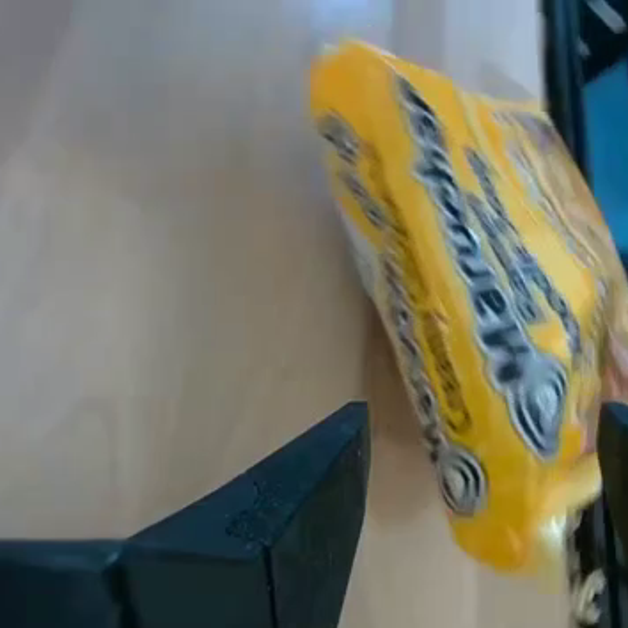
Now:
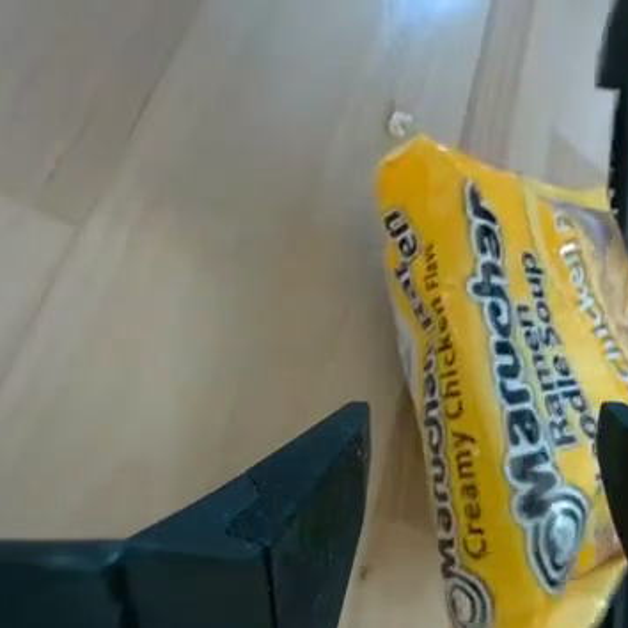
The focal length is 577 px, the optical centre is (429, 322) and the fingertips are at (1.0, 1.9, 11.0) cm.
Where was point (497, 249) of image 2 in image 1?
[438, 139]
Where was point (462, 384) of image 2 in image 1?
[420, 264]
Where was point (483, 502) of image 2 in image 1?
[459, 373]
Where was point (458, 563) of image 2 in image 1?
[444, 441]
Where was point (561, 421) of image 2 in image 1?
[529, 302]
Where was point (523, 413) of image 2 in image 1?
[489, 292]
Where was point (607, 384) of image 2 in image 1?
[571, 270]
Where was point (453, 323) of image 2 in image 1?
[404, 209]
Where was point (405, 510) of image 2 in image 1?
[387, 424]
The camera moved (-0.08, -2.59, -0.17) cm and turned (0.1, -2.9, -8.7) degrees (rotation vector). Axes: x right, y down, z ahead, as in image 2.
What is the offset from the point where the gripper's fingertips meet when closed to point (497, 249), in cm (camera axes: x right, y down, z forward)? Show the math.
Match in image 1: (438, 139)
Lens distortion: small
Without the rotation = (438, 139) rotated by (-0.1, 2.9, 8.7) degrees = (495, 145)
Disparity in y = 145 - 249 = -104 px
Pixels from centre = 145 - 322 = -177 px
Depth = (focal length * move down - pixels from centre * move ahead) / disparity = (577 * (-2.59) - (-177) * (-0.17)) / (-104) = (-1494.43 - 30.09) / (-104) = -1524.52 / (-104) = 14.7 cm
Right of the camera = (x - centre x) * depth / focal length = (497 - 429) * 14.7 / 577 = 1.7 cm
Down from the camera = (y - centre y) * depth / focal length = (249 - 322) * 14.7 / 577 = -1.9 cm
From the fingertips = (right, down, depth) - fingertips = (1.7, -1.9, 14.7) - (1.0, 1.9, 11.0) = (0.7, -3.8, 3.7) cm
Is that point where the fingertips would close? no
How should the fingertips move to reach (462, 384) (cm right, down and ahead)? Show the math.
Match in image 1: (420, 264)
Lens distortion: small
Without the rotation = (420, 264) rotated by (-0.1, 2.9, 8.7) degrees = (458, 266)
Disparity in y = 266 - 384 = -118 px
Pixels from centre = 266 - 322 = -56 px
Depth = (focal length * move down - pixels from centre * move ahead) / disparity = (577 * (-2.59) - (-56) * (-0.17)) / (-118) = (-1494.43 - 9.52) / (-118) = -1503.95 / (-118) = 12.7 cm
Right of the camera = (x - centre x) * depth / focal length = (462 - 429) * 12.7 / 577 = 0.7 cm
Down from the camera = (y - centre y) * depth / focal length = (384 - 322) * 12.7 / 577 = 1.4 cm
From the fingertips = (right, down, depth) - fingertips = (0.7, 1.4, 12.7) - (1.0, 1.9, 11.0) = (-0.3, -0.5, 1.7) cm
Is that point where the fingertips would close? no
